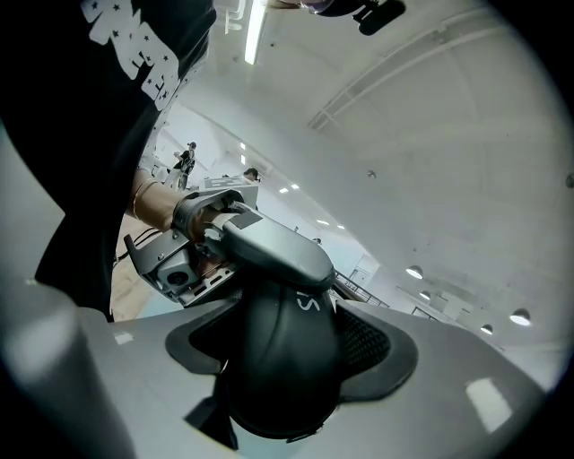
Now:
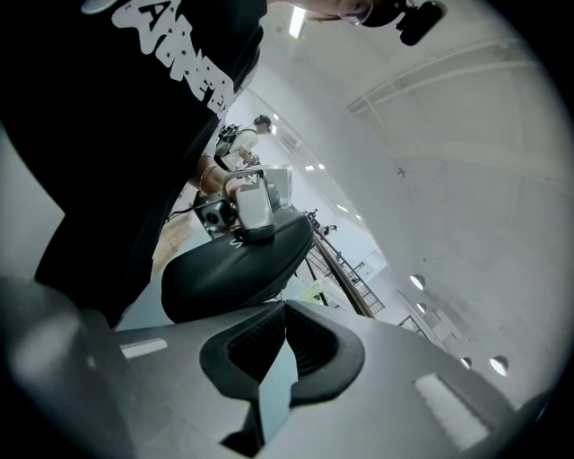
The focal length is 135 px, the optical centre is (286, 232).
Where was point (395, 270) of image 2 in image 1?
[389, 268]
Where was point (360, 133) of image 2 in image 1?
[325, 147]
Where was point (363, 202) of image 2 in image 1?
[342, 211]
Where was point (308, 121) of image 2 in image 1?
[275, 144]
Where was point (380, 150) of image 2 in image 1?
[347, 158]
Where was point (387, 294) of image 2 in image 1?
[388, 293]
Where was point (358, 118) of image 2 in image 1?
[320, 134]
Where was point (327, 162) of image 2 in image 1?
[300, 181]
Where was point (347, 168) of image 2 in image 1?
[320, 182]
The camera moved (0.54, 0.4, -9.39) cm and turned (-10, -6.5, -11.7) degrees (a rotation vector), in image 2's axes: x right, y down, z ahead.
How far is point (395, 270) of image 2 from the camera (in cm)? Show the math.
In image 1: (389, 268)
Lens distortion: too large to triangulate
Estimated depth: about 485.0 cm
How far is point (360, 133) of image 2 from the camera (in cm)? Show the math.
In image 1: (325, 147)
Lens distortion: too large to triangulate
Estimated depth: about 243.0 cm
